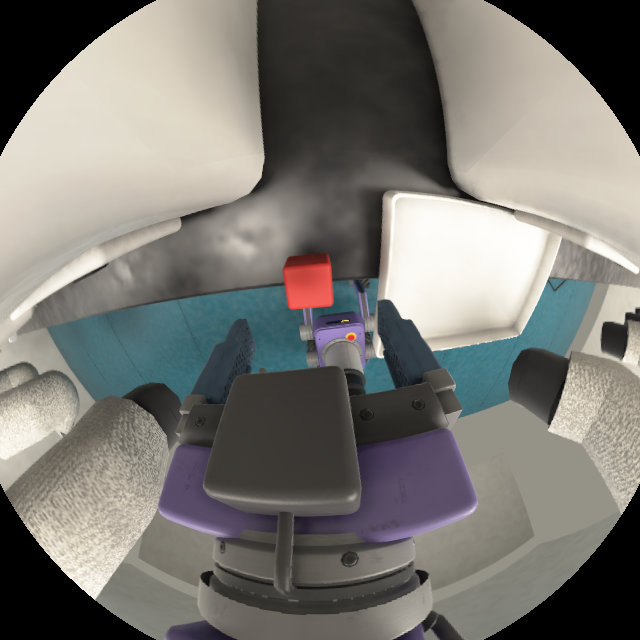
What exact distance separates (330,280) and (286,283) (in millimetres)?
47

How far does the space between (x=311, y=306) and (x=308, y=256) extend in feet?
0.195

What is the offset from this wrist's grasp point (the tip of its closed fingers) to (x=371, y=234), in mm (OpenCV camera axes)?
(69, -109, 89)

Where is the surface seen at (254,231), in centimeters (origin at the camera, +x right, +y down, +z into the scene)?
(-8.0, -10.8, 24.1)

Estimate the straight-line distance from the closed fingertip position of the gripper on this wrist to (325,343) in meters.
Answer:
0.845

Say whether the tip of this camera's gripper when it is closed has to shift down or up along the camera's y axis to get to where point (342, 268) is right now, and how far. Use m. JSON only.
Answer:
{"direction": "up", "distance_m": 0.070}

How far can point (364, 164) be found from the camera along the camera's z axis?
20.1 cm

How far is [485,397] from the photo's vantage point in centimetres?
208.1

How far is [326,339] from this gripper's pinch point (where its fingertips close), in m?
0.831

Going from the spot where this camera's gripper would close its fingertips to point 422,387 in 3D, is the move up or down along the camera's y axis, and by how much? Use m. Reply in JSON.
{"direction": "down", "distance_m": 0.020}

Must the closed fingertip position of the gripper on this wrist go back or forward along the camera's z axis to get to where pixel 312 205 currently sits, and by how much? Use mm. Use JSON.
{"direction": "forward", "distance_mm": 70}

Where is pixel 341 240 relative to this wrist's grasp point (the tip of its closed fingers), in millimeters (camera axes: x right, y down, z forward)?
(31, -101, 93)

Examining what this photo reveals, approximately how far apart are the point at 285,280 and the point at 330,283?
0.048 metres

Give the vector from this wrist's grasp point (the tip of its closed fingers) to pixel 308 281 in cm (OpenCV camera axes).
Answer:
(-0.7, -4.5, 6.8)

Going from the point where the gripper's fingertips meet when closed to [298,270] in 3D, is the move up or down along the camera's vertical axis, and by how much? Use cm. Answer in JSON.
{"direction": "up", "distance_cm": 5.5}

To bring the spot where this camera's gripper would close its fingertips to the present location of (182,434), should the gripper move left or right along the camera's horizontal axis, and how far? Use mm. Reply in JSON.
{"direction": "left", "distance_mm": 46}

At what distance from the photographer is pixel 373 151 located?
0.192 metres

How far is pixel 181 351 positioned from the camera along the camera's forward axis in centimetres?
152.9

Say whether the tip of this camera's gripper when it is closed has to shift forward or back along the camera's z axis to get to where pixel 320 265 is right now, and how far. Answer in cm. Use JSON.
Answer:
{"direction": "forward", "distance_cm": 6.1}

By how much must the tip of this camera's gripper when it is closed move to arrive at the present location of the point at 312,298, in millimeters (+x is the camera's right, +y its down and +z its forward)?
(-3, -28, 79)
